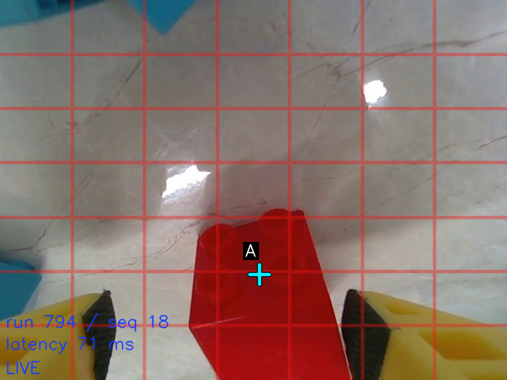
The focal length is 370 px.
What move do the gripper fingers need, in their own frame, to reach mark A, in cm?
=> Right: 0.7 cm, up: 1.4 cm, back: 0.2 cm.
